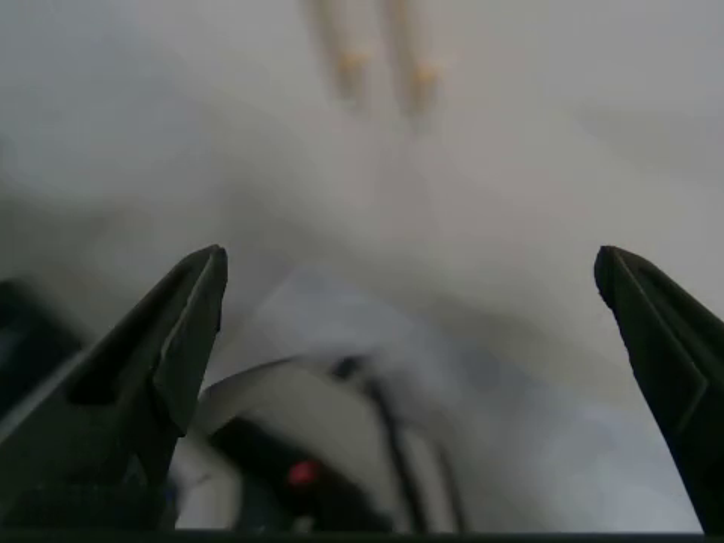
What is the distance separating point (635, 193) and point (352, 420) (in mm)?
470

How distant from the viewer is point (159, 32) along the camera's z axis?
0.555 meters

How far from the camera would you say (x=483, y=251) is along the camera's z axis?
50.6 centimetres

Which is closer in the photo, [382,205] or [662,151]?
[662,151]

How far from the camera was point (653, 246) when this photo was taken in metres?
0.362

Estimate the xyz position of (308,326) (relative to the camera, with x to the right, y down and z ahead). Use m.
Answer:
(-0.107, 0.111, 0.983)

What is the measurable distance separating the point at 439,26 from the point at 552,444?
0.632 m

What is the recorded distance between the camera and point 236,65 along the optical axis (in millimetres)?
515

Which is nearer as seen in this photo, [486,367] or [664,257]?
[664,257]

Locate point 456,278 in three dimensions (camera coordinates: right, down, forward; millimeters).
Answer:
(114, 9, 590)

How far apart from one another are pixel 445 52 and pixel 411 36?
0.029 meters

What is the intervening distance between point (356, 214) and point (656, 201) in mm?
358

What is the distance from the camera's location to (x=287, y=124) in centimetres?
54.8

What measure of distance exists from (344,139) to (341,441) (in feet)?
1.270

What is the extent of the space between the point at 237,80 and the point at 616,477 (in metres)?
0.719

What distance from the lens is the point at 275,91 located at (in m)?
0.508

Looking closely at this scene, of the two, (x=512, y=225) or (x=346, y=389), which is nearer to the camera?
(x=512, y=225)

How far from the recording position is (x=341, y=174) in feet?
1.839

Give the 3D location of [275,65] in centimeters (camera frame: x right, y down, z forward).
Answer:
(-8.4, -19.9, 47.3)

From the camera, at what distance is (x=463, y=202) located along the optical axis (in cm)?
46.6

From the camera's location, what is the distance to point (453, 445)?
78.6cm

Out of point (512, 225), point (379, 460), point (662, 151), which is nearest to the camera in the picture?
point (662, 151)

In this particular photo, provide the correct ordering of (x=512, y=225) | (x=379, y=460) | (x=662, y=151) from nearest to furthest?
(x=662, y=151) → (x=512, y=225) → (x=379, y=460)
